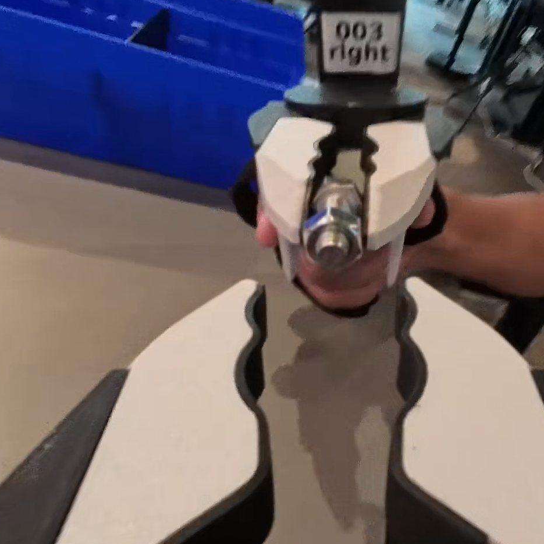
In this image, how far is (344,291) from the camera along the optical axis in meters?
0.260

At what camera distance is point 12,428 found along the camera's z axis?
0.237 m

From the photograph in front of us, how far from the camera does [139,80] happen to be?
0.369 meters

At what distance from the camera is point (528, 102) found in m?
3.295

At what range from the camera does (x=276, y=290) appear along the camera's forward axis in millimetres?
346

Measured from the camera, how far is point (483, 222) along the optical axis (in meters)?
0.376

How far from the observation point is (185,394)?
0.287 feet

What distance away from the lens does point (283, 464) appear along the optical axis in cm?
24.0

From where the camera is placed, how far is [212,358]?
0.318ft
